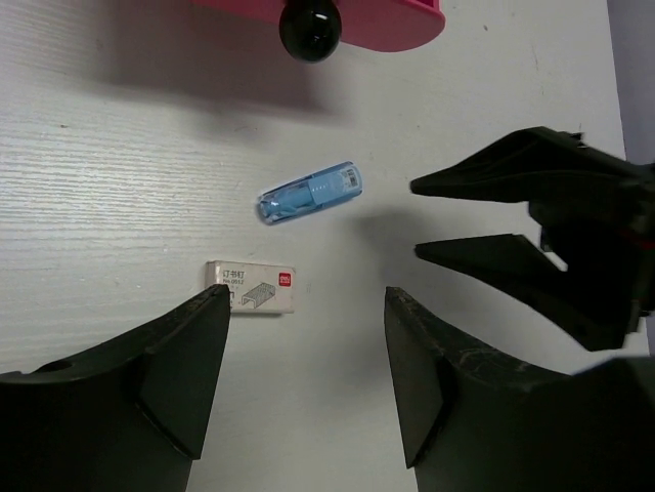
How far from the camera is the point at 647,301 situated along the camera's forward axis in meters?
0.196

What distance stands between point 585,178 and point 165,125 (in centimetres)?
22.4

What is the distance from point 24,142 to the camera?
197 millimetres

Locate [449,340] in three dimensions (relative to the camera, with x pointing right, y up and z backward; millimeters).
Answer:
(30, -21, -91)

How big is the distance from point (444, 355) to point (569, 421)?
39mm

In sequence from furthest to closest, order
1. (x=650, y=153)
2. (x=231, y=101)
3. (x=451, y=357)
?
(x=650, y=153) → (x=231, y=101) → (x=451, y=357)

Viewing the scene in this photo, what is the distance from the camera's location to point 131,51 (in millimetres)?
229

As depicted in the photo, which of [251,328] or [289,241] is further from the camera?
[289,241]

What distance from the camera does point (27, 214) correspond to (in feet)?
0.640

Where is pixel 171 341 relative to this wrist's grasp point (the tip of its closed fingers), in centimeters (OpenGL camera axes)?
(-2.9, -0.5, 5.6)

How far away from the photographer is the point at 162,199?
0.232m

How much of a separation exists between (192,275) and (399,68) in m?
0.261

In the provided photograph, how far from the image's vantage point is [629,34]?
694 mm

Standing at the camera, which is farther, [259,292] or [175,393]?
[259,292]

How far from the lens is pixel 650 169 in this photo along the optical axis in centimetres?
19.5

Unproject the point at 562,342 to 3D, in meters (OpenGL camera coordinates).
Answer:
(0.295, -0.113, -0.483)

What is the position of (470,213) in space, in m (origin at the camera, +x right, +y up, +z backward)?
(0.150, 0.036, -0.399)

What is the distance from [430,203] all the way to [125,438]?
0.332m

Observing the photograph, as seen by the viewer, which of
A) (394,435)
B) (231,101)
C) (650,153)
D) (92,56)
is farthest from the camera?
(650,153)

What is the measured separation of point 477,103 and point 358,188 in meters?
0.217

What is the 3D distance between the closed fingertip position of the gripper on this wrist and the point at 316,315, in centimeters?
13.9

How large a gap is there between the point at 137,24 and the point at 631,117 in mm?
795

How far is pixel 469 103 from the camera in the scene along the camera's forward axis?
1.366 feet

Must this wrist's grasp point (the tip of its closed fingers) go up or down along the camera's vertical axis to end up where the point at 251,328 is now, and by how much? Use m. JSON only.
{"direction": "down", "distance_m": 0.033}

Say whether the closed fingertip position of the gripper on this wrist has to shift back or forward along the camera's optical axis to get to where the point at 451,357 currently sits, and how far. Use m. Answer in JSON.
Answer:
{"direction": "back", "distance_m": 0.068}

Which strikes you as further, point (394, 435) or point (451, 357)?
point (394, 435)

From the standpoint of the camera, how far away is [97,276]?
0.210 meters
